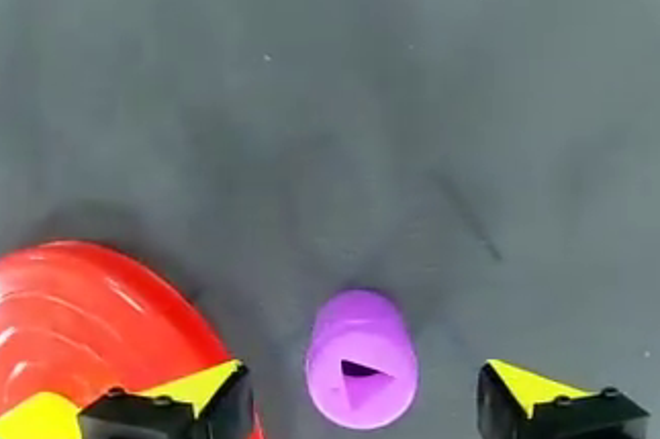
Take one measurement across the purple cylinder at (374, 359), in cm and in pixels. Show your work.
True size ≈ 3.2 cm
Edge pixels: (307, 359), (415, 359)
Size in the image = 415 - 307 = 108 px
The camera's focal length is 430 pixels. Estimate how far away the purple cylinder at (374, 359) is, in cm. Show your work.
Depth = focal length · true size / size in the image = 430 · 3.2 / 108 = 12.7 cm
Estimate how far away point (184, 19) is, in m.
0.168
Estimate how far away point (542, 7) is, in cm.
17.9
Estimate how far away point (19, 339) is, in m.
0.136
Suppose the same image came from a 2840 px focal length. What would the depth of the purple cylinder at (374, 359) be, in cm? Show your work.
Depth = focal length · true size / size in the image = 2840 · 3.2 / 108 = 84.1 cm
